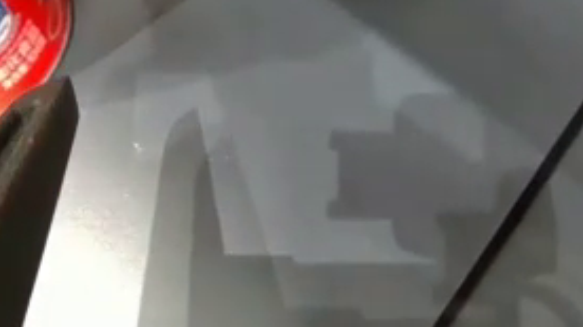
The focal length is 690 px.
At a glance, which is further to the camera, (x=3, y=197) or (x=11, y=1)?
(x=11, y=1)

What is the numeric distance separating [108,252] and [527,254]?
0.112 m

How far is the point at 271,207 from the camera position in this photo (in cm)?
18.8

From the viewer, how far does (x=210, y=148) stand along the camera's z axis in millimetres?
190

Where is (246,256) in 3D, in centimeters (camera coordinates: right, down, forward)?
(-1.2, 2.5, 18.6)

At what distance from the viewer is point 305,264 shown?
0.186m

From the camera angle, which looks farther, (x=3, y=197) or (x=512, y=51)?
(x=512, y=51)

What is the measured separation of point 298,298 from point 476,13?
0.096 meters

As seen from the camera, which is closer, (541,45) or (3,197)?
(3,197)

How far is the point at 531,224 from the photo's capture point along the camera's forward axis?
7.43 inches

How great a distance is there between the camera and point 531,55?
19.6 cm

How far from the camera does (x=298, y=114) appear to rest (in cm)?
19.2

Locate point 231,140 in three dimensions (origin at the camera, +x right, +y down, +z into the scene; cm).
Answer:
(-1.7, -0.7, 19.0)

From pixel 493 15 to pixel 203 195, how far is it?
9.8 cm

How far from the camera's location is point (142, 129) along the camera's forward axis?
7.50 inches

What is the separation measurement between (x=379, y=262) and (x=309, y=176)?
0.098ft

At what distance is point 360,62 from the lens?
194mm

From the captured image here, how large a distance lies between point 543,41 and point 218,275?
0.373ft

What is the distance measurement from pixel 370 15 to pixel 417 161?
4.4 cm

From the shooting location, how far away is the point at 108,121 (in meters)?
0.191

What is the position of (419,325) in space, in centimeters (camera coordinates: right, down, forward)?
(3.4, 4.3, 18.4)
